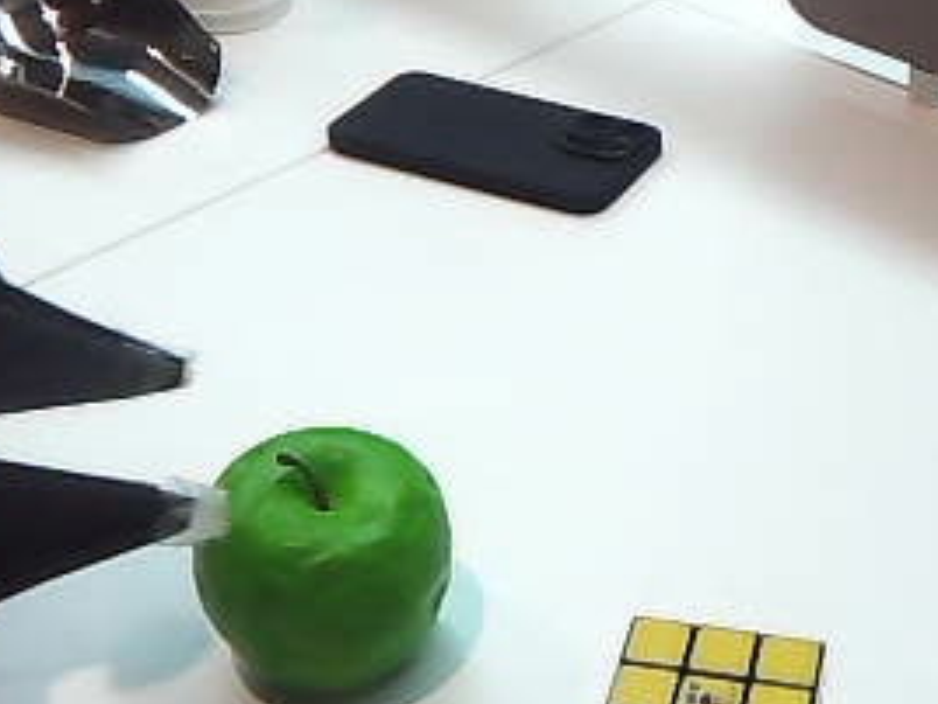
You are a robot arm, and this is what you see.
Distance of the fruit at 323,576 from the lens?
48.0cm
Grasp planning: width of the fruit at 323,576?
7.7cm
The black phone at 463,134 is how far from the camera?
81.1cm
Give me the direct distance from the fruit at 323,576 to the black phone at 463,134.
37.0cm
